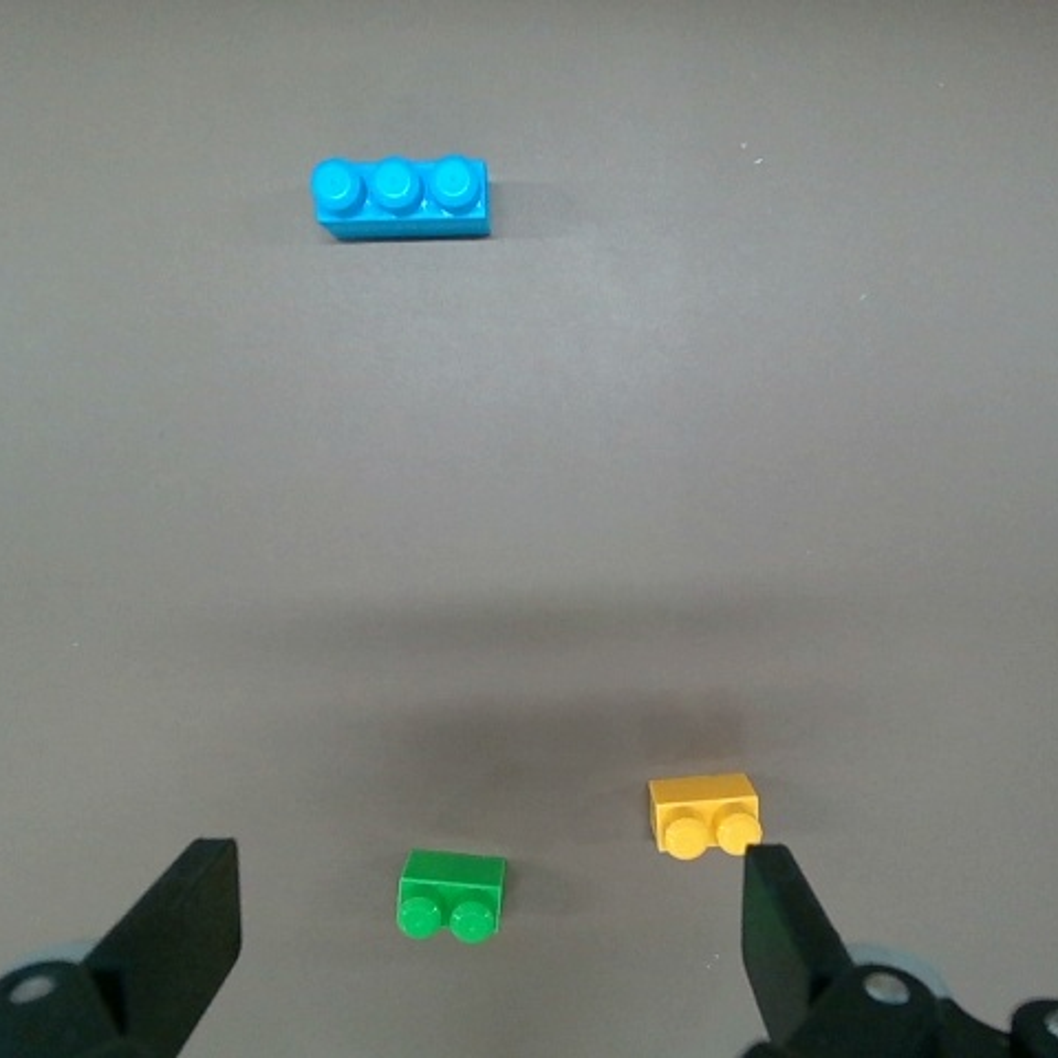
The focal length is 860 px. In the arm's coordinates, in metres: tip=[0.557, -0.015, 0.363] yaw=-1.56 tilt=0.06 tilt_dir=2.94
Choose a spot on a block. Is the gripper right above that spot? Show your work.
Block: pixel (393, 197)
Where the gripper would land: (540, 551)
Offset right in the picture ≈ -0.075 m
Offset up in the picture ≈ 0.204 m
Picture right, in the arm's axes = (cos(yaw), sin(yaw)) = (cos(-1.56), sin(-1.56)) = (0.011, -1.000)
Picture up, in the arm's axes = (-sin(yaw), cos(yaw)) = (1.000, 0.011)
Move = offset right × picture right + offset up × picture up = -0.075 × (0.011, -1.000) + 0.204 × (1.000, 0.011) = (0.203, 0.077) m
New position = tip + move = (0.557, -0.015) + (0.203, 0.077) = (0.760, 0.062) m
Length of the move = √(0.203² + 0.077²) = 0.217 m
Lined up (within 0.02 m)? 0.217 ≥ 0.02, so no
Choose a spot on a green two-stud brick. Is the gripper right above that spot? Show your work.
Green two-stud brick: pixel (450, 891)
Where the gripper would land: (540, 551)
Offset right in the picture ≈ -0.058 m
Offset up in the picture ≈ -0.200 m
Picture right, in the arm's axes = (cos(yaw), sin(yaw)) = (cos(-1.56), sin(-1.56)) = (0.011, -1.000)
Picture up, in the arm's axes = (-sin(yaw), cos(yaw)) = (1.000, 0.011)
Move = offset right × picture right + offset up × picture up = -0.058 × (0.011, -1.000) + (-0.200) × (1.000, 0.011) = (-0.201, 0.056) m
New position = tip + move = (0.557, -0.015) + (-0.201, 0.056) = (0.356, 0.041) m
Length of the move = √((-0.201)² + 0.056²) = 0.209 m
Lined up (within 0.02 m)? 0.209 ≥ 0.02, so no
